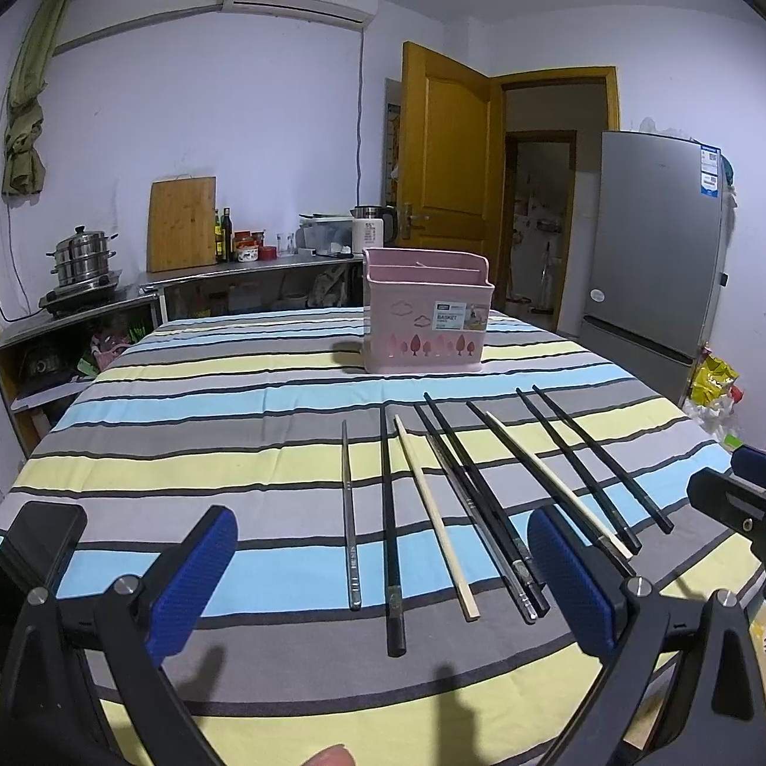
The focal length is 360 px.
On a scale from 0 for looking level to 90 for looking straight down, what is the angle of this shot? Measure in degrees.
26°
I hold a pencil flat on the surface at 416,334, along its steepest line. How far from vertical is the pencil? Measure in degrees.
1°
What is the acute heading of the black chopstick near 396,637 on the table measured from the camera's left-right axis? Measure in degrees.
89°
